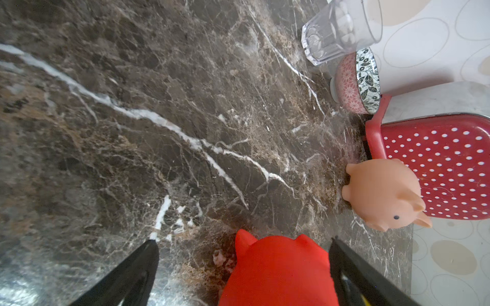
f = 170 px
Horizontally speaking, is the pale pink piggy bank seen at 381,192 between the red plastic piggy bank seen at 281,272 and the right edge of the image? yes
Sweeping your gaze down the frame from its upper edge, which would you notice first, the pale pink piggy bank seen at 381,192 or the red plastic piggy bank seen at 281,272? the pale pink piggy bank
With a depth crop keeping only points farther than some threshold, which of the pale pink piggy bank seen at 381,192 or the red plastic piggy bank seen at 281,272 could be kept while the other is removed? the pale pink piggy bank
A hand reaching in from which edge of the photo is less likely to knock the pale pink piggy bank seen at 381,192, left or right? left
